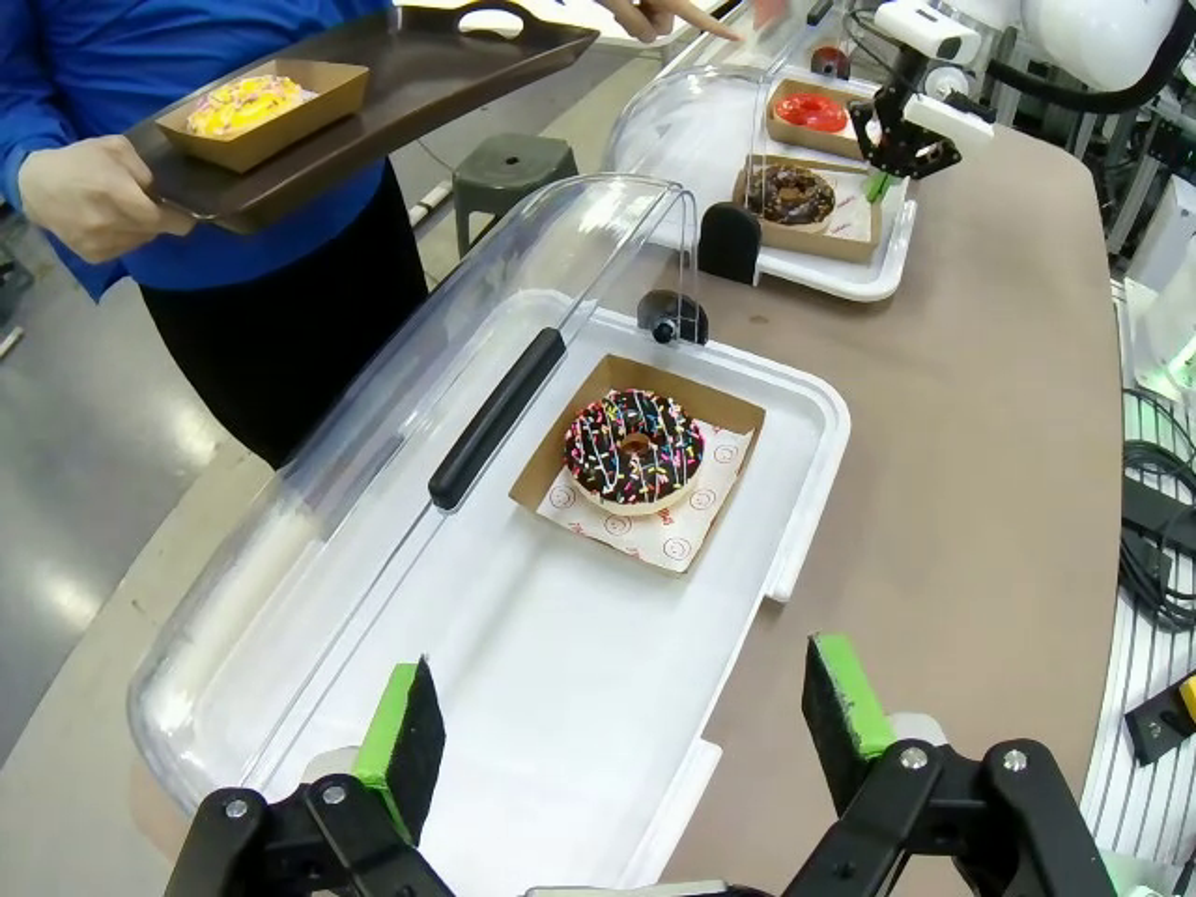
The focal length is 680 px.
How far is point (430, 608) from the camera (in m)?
0.430
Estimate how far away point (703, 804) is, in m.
0.358
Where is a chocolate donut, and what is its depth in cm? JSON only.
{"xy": [787, 195], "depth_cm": 61.6}
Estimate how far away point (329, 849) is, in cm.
8.5
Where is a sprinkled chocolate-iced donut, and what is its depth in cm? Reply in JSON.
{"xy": [632, 447], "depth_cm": 44.7}
